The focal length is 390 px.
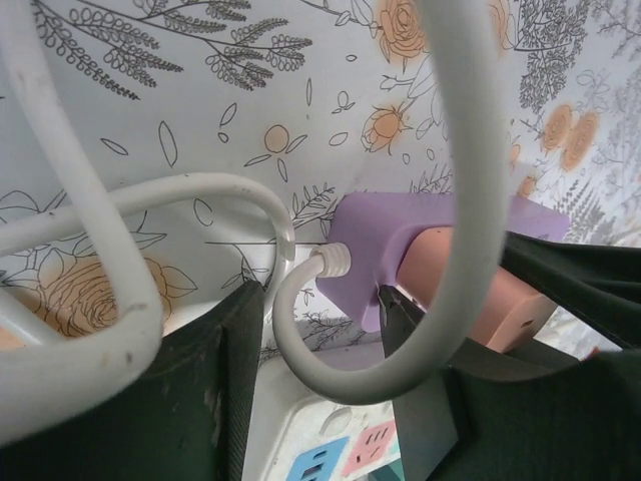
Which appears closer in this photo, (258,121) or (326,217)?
(258,121)

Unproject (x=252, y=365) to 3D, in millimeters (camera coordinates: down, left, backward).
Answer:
(40, 20, -125)

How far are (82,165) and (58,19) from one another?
3.2 cm

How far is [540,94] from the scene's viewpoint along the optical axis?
0.207 metres

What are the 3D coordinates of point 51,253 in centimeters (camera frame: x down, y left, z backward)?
(0.3, 7.2, -10.6)

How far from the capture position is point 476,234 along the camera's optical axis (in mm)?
53

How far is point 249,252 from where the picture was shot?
145mm

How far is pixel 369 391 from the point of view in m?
0.074

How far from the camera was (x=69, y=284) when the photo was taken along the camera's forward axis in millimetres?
112

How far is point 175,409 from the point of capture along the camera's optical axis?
0.063m

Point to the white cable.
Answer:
(331, 376)

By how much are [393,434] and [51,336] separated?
18.3cm

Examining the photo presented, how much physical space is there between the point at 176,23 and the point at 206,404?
9.1 centimetres

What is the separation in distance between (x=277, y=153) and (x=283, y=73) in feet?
0.083

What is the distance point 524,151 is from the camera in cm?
22.4

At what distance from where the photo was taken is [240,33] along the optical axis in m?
0.108

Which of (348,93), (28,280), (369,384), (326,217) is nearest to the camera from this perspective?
(369,384)

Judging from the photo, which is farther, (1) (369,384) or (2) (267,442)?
(2) (267,442)
